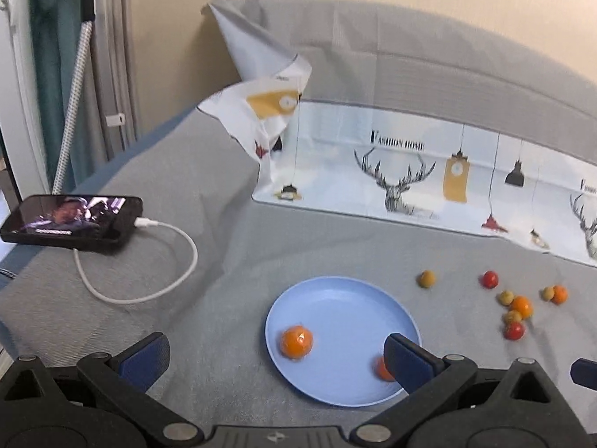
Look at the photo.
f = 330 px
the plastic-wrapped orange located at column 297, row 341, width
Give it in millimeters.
About 36 mm, judging by the image.
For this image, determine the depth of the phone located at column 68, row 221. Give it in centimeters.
I'd estimate 27.8 cm.
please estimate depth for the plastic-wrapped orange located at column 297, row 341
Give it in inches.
Approximately 14.5 in.
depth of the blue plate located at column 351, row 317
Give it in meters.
0.433 m or so.
